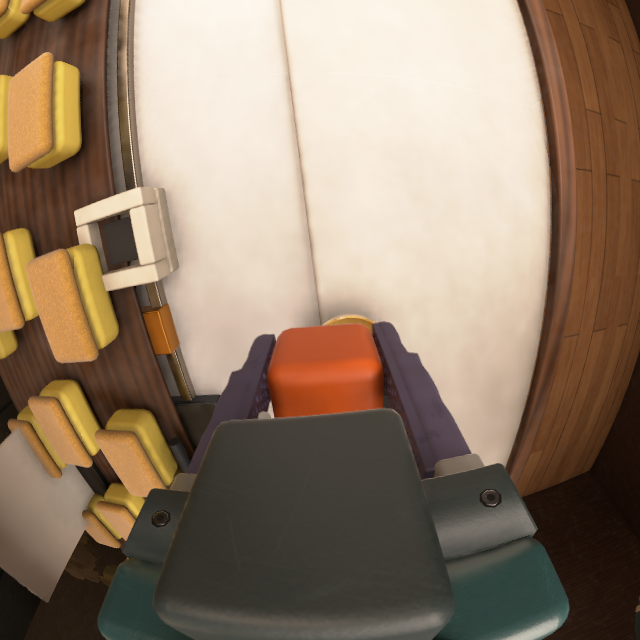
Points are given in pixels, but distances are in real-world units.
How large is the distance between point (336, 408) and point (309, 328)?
4.7 cm

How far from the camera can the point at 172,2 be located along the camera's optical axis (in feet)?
0.72

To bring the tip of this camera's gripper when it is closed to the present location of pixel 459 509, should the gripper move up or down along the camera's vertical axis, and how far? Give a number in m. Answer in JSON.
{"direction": "down", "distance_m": 0.024}

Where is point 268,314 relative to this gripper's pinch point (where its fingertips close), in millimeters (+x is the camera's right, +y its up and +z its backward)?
(-64, 19, -208)

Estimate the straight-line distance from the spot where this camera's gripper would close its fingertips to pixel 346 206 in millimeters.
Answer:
198

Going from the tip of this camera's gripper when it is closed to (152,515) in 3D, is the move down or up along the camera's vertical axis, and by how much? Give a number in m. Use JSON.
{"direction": "down", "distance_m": 0.030}

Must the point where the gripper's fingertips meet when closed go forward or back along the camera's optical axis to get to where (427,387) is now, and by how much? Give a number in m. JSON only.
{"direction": "back", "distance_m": 0.065}

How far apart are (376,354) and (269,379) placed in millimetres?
46

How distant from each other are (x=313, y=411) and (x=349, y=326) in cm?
4.9

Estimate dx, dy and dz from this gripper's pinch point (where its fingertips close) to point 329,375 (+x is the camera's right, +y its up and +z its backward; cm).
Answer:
(0.1, -1.0, 4.5)

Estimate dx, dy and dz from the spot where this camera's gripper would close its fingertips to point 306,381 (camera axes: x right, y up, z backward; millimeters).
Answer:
(-8, -12, 44)

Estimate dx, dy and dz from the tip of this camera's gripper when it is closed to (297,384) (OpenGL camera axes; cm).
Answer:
(-1.2, -1.4, 4.4)

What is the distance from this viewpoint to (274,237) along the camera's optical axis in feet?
1.12

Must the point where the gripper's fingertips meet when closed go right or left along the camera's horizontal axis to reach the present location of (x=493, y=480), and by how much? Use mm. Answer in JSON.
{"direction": "right", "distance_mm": 33}

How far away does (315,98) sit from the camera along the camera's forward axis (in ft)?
0.89

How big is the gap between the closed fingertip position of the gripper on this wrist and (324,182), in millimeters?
207

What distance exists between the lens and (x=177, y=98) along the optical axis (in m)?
0.28

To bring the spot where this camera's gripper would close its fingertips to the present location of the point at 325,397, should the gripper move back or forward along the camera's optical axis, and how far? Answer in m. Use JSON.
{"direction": "back", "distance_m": 0.042}

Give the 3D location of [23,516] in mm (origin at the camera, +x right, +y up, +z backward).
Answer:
(-474, -314, -272)

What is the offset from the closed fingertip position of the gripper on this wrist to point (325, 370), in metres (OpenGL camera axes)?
(0.000, -0.008, 0.044)
